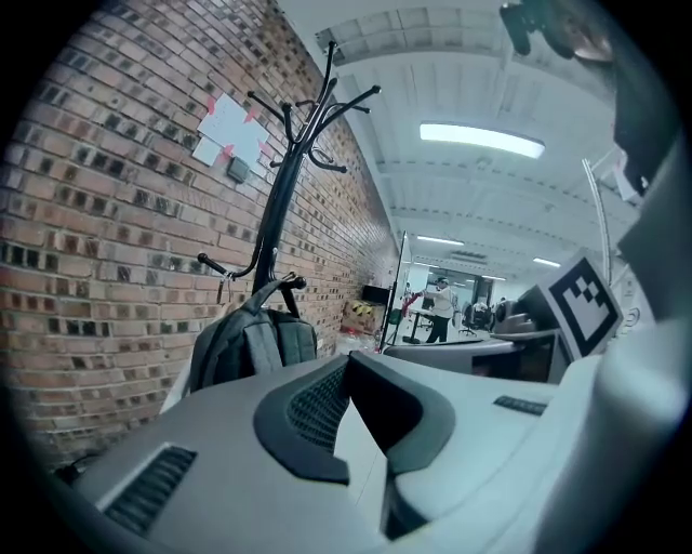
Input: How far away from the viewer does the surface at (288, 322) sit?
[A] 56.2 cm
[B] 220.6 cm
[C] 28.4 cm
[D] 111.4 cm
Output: C
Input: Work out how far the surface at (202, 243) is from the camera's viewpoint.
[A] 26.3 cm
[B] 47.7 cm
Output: B
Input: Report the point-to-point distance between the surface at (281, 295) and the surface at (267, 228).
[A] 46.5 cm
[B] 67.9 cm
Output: B
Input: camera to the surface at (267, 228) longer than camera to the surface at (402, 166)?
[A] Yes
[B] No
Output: B
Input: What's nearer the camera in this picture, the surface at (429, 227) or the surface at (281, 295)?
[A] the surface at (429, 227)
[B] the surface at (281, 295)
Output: B
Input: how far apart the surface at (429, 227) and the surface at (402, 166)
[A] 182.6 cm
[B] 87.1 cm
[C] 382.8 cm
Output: A
